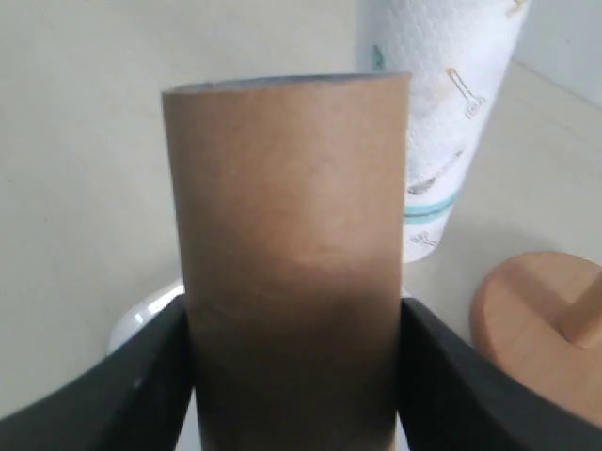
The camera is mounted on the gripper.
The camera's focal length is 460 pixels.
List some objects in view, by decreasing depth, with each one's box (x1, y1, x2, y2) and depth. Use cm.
round wooden lid: [471, 253, 602, 427], 32.1 cm
paper towel roll: [357, 0, 531, 262], 21.6 cm

